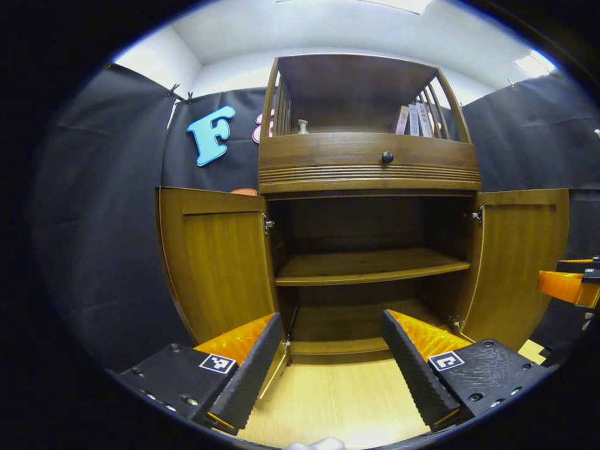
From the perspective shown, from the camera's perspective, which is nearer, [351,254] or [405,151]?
[405,151]

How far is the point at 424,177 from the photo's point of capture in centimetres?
37.2

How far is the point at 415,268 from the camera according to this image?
1.420 feet

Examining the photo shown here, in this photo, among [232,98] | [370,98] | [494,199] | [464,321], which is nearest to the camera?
[494,199]

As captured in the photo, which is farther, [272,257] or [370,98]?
[370,98]

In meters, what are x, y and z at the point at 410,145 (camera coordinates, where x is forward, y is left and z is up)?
(0.374, -0.244, 0.212)

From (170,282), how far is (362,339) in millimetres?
587

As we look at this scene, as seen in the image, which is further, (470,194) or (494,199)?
(470,194)

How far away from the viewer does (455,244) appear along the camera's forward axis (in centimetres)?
47.1

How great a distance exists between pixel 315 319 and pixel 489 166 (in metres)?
1.331

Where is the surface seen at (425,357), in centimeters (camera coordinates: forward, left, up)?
(6.4, -5.9, -7.8)

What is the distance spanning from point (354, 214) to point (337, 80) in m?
0.622

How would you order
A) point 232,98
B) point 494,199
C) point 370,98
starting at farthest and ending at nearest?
point 232,98
point 370,98
point 494,199

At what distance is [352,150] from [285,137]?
15.2cm

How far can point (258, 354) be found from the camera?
0.303 ft

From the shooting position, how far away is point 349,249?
76.5cm

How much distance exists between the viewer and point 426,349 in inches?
2.83

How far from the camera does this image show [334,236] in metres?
0.781

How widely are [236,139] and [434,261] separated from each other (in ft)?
3.213

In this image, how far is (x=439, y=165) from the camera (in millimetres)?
365

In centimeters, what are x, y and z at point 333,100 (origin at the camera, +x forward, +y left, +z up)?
(71.4, -11.9, 62.0)

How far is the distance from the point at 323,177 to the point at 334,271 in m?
0.272

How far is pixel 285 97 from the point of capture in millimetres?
629
